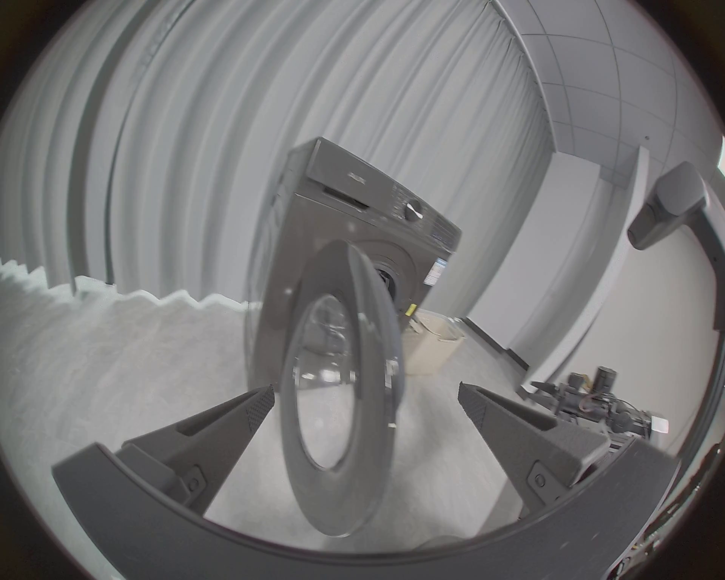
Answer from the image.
Q1. Which of these two is further from the camera: the surface at [463, 310], the surface at [482, 350]?
A1. surface at [463, 310]

Q2. What's the distance from my viewpoint to the surface at [461, 138] (metres)? Digits only.
A2. 1.03

Q3. In this image, is the surface at [340, 164] over 0.79 m away from the camera?
A3. Nope

Q4. How much extra distance from the camera does the surface at [507, 306] have compared with the surface at [179, 275] (metres)? Digits only.
A4. 1.48

Q5. What's the spatial distance between the surface at [461, 138] and the surface at [463, 310] (metres)? Digits only.
A5. 2.10

Q6. Estimate the distance between the camera and the surface at [523, 228]. [metres] Digits only.
A6. 2.12

Q7. Using depth, how far is the surface at [523, 228] from the surface at [507, 306] (metres)? Digits only.
A7. 1.09

